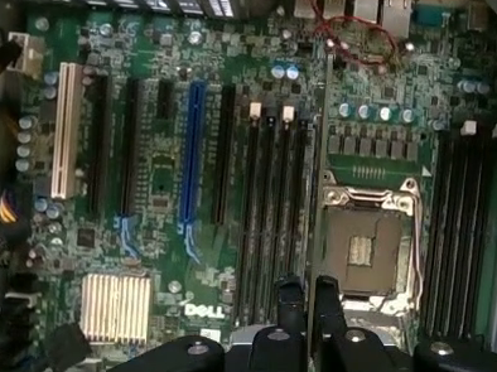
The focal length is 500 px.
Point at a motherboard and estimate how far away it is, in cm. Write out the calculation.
Pixel: (204, 162)
Opposite edges: (29, 206), (429, 200)
Apparent span = sqrt((429 - 29)**2 + (206 - 200)**2) = 400 px
Actual span ~ 26.3 cm
Depth = focal length * actual span / apparent span = 500 * 26.3 / 400 = 32.9 cm
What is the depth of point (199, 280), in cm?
33.0
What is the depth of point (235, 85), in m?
0.324
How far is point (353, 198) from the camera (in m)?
0.326
